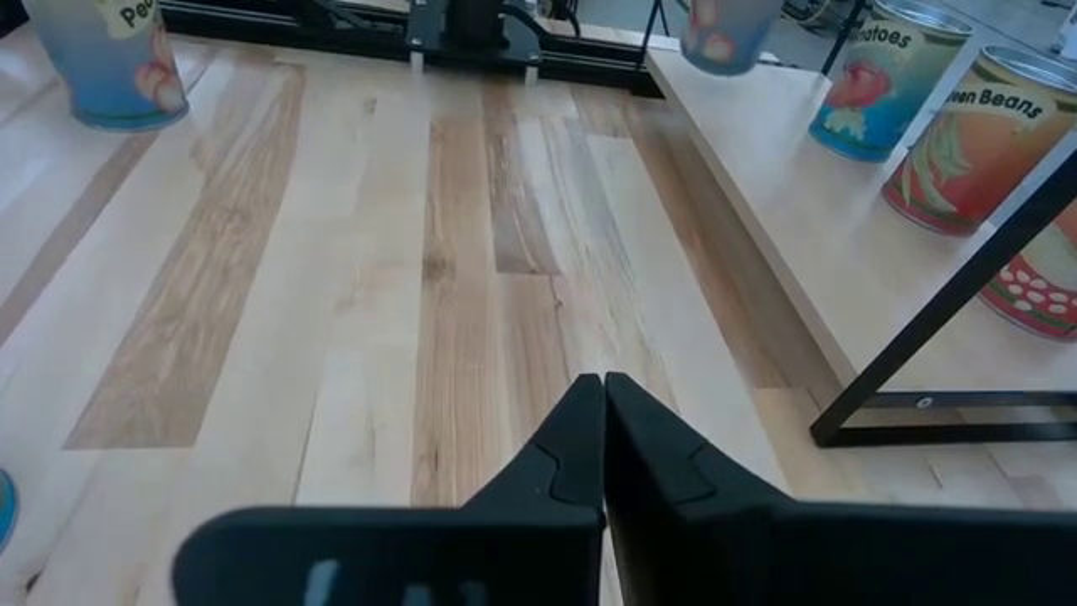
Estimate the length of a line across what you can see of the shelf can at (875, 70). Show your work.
Real size ~ 6.6 cm
Opposite edges: (848, 52), (923, 102)
Apparent size = sqrt((923 - 848)**2 + (102 - 52)**2) = 90 px
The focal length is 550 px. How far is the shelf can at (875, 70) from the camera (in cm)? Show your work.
Distance from the camera = focal length * real size / apparent size = 550 * 6.6 / 90 = 40.3 cm
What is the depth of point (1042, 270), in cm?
29.0
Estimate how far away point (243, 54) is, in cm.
46.4
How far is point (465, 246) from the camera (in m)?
0.339
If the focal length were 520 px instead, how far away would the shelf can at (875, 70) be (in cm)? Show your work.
Distance from the camera = focal length * real size / apparent size = 520 * 6.6 / 90 = 38.1 cm
